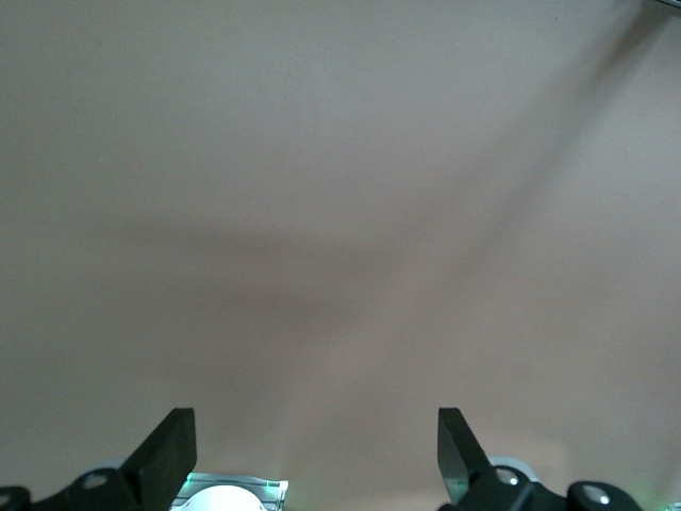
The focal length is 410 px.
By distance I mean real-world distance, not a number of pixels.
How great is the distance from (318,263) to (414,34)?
350mm

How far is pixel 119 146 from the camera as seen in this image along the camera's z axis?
551mm

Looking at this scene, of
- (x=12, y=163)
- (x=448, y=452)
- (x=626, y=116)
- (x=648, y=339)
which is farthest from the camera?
(x=648, y=339)

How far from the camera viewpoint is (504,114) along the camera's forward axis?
610 mm

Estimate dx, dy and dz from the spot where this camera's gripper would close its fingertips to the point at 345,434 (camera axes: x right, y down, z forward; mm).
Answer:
(13, 242, 552)

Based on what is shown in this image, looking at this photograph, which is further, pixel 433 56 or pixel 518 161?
pixel 518 161

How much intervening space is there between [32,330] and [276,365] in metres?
0.36

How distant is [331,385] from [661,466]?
71.9 centimetres

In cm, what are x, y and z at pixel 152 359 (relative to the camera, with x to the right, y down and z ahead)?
(-29.5, 15.3, 63.3)

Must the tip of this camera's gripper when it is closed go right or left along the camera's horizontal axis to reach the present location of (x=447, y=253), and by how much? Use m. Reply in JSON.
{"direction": "right", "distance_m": 0.175}

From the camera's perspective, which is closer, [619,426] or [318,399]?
[318,399]

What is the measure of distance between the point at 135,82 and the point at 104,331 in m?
0.36

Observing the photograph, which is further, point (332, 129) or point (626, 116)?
point (626, 116)

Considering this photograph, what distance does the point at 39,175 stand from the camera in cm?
54.7

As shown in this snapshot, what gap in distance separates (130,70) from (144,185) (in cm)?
14.7

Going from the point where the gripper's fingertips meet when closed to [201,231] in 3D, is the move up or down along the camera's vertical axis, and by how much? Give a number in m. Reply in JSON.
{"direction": "up", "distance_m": 0.103}

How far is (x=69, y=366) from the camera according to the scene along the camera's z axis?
61.9cm

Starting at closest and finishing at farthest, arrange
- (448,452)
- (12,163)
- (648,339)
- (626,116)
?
(448,452) < (12,163) < (626,116) < (648,339)

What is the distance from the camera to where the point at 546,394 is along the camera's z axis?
75.3 cm

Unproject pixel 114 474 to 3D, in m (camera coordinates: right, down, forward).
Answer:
(-0.061, 0.057, 0.108)

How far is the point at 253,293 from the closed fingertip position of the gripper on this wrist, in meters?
0.48

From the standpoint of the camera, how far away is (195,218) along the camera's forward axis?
589mm

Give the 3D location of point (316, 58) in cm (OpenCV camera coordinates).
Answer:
(-3.7, -27.3, 55.5)

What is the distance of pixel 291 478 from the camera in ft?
2.38

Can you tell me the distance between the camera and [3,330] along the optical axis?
592mm

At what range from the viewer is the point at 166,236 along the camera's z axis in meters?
0.59

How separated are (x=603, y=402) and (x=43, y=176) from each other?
1.00 m
